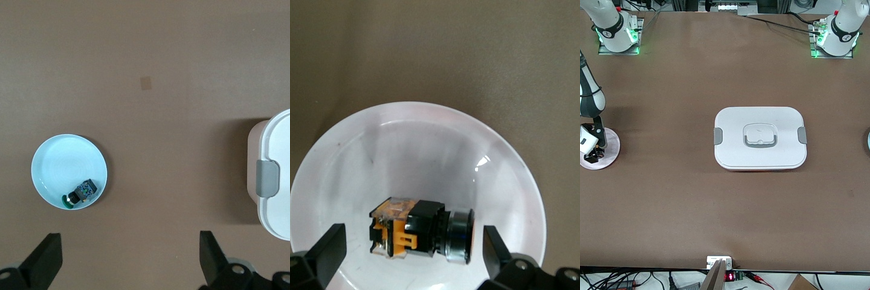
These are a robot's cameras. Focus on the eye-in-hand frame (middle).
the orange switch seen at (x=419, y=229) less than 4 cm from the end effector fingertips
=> Yep.
